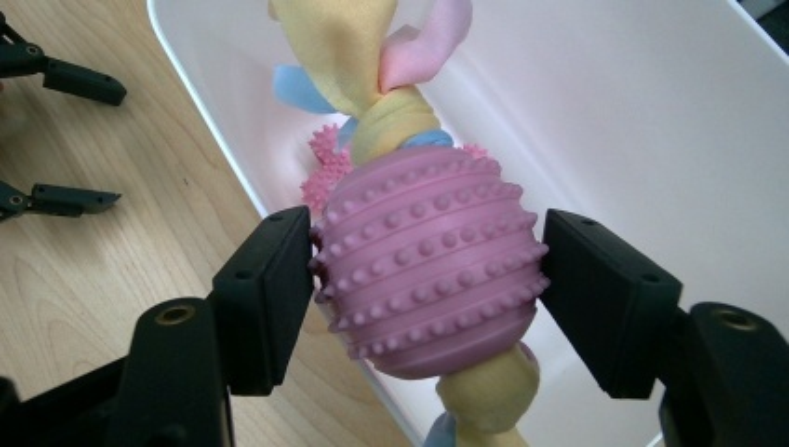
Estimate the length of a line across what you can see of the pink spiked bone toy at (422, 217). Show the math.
Physical size ≈ 4.8 cm
Edges: (314, 239), (517, 199)
Size in the image = √((517 - 314)² + (239 - 199)²) = 207 px
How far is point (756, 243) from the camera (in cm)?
18.4
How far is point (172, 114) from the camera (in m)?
0.27
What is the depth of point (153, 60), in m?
0.28
